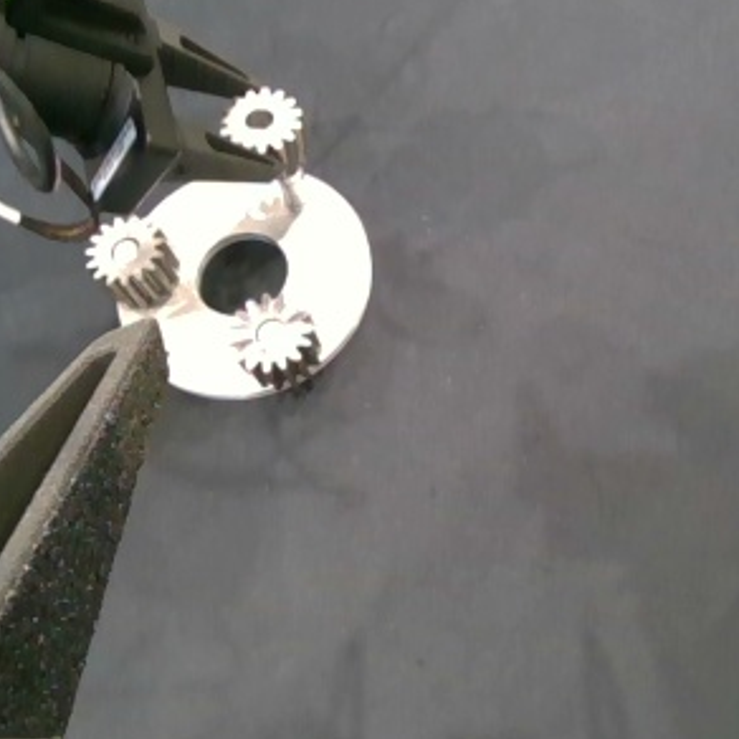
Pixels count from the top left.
The gear at (132, 261): how wide? about 4.6 centimeters
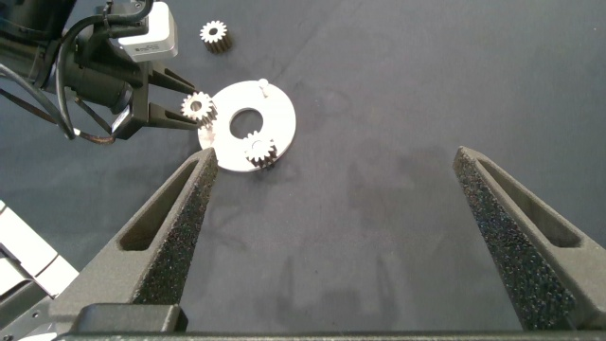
The silvery planetary gear at (199, 109): how wide? about 4.4 centimeters
